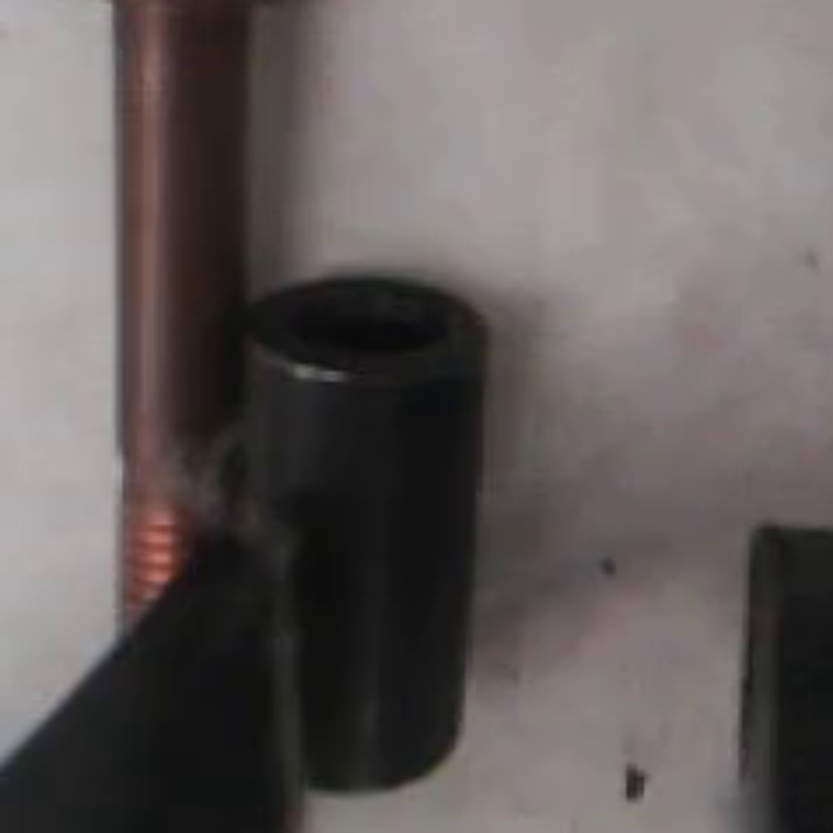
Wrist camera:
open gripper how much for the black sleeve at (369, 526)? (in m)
0.014 m
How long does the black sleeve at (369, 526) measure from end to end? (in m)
0.037 m
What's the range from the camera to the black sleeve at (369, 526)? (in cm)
12.1 cm
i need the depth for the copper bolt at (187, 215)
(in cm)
12.5 cm
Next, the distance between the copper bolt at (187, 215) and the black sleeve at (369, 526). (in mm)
26 mm
